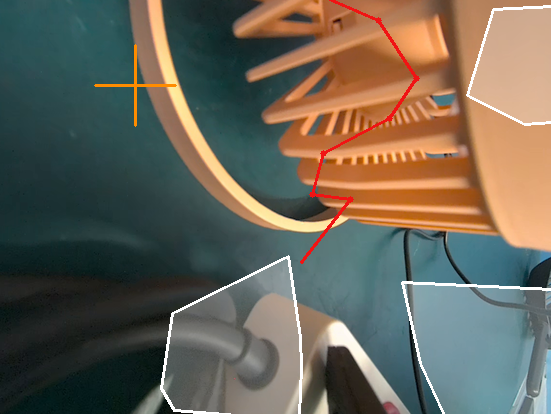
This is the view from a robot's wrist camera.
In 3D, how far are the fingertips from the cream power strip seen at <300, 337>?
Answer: around 1.0 centimetres
